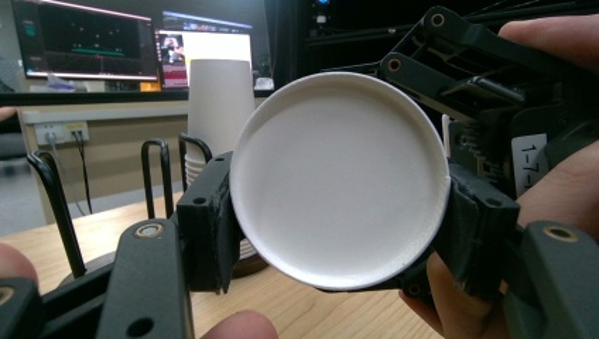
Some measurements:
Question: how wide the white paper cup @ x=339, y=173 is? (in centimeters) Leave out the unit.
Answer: 6.0

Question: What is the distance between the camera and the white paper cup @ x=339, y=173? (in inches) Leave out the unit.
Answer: 3.5

